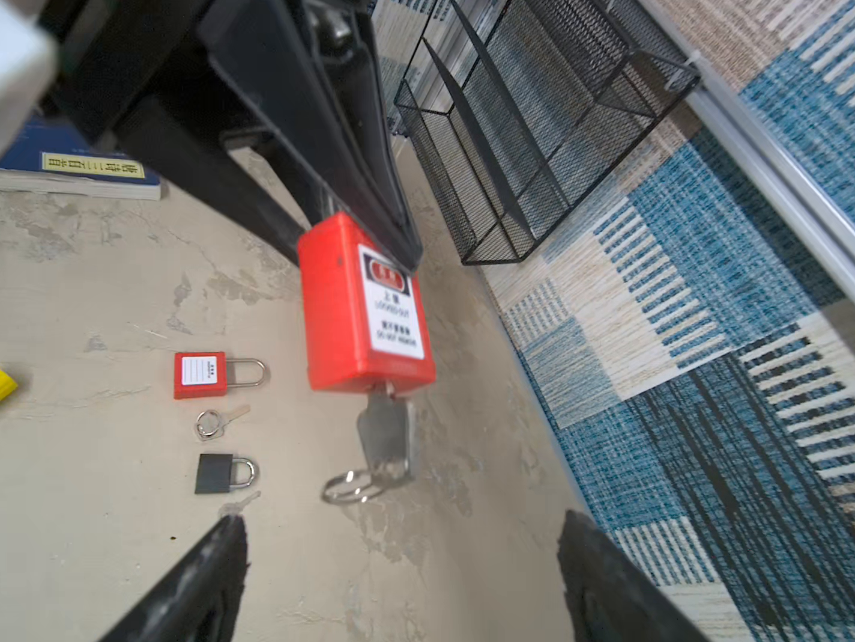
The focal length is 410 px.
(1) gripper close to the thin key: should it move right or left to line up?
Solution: left
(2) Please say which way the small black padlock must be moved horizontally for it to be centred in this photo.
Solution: right
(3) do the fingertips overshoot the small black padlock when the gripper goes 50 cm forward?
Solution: yes
